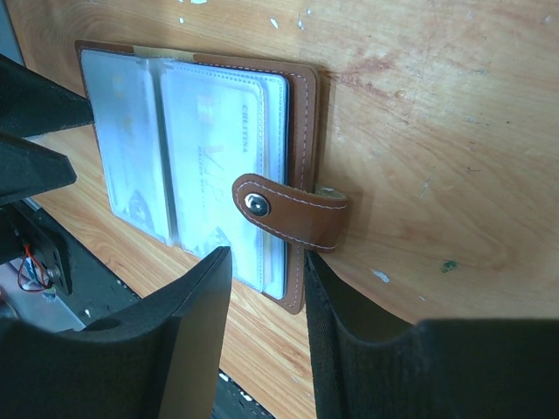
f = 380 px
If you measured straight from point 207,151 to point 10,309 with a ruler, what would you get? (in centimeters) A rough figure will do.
I'd say 69 centimeters.
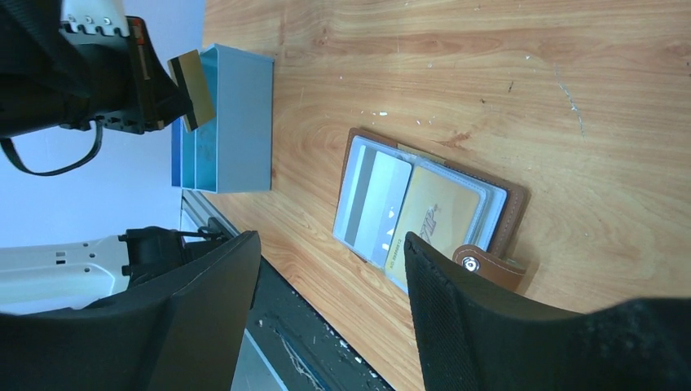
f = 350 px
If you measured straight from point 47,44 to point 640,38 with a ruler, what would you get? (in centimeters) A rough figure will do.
I'd say 32 centimeters.
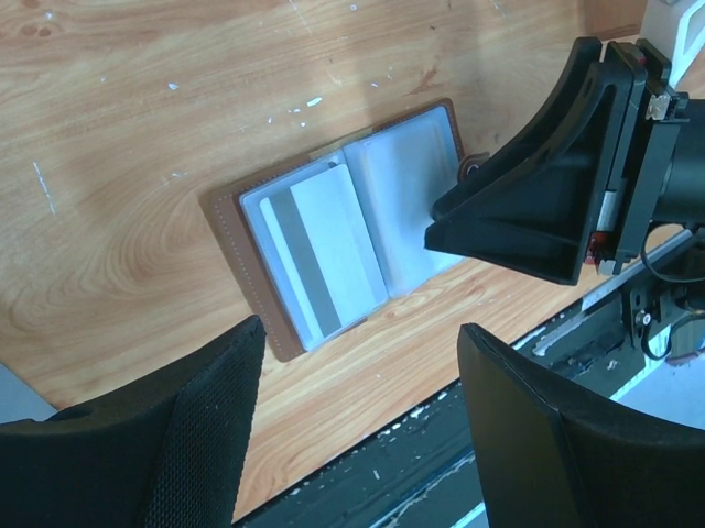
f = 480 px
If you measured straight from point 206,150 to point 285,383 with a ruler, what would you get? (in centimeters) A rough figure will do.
I'd say 14 centimeters.
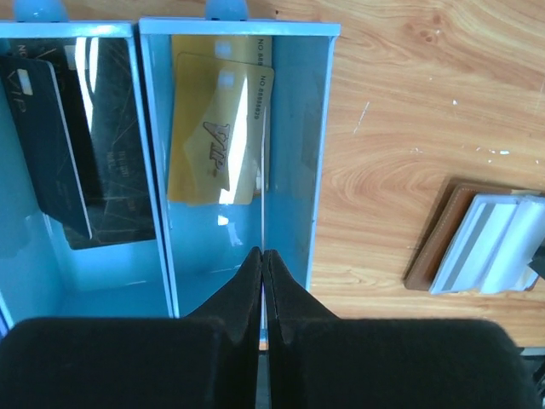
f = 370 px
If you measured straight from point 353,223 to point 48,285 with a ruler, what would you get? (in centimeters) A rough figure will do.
I'd say 21 centimeters.
